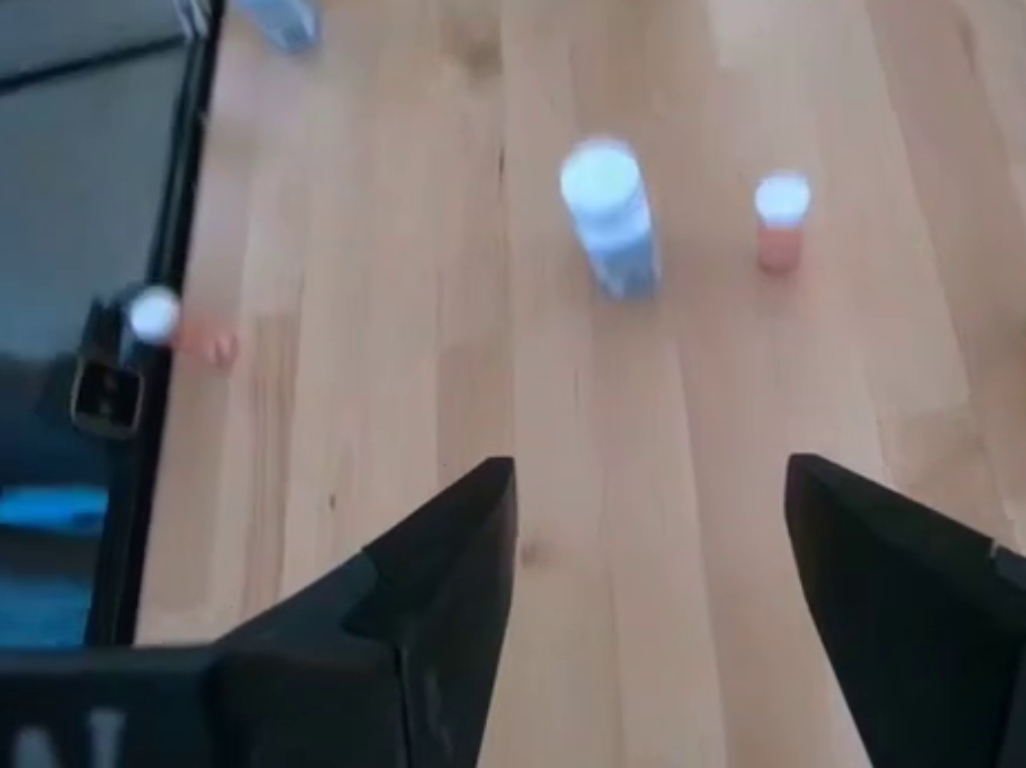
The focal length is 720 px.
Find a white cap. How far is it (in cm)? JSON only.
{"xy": [152, 311], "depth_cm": 41.0}
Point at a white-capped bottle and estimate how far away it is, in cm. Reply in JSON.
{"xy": [600, 178], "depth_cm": 34.6}
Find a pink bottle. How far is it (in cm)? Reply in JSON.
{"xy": [782, 192], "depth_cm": 34.6}
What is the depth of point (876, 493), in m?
0.090
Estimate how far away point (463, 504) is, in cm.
8.6
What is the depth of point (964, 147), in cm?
40.0
